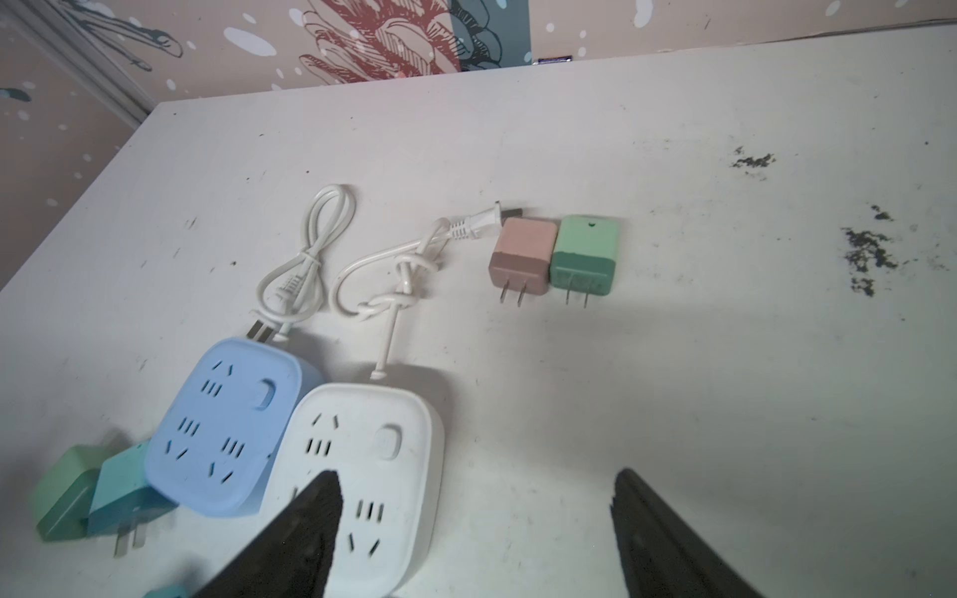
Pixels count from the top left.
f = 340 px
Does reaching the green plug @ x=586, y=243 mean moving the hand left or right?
Right.

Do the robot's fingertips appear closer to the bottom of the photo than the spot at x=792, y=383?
Yes.

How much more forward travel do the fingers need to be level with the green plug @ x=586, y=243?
0.153m.

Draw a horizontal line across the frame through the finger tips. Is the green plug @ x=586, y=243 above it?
Yes.

